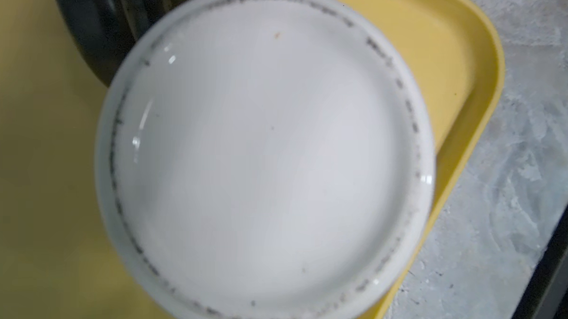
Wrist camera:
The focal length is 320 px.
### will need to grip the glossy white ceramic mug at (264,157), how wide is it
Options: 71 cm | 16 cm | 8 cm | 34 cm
8 cm

